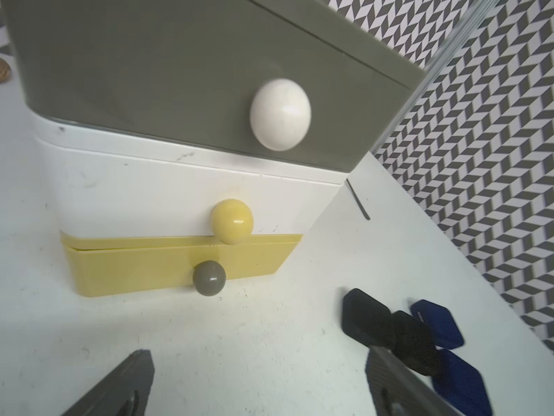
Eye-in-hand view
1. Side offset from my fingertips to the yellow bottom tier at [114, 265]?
Left 0.099m.
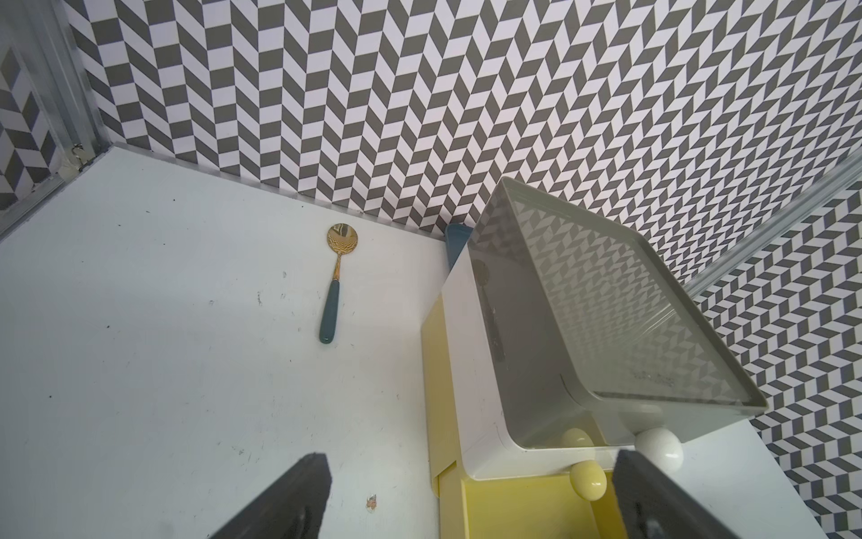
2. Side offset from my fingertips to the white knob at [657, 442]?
Right 0.135m.
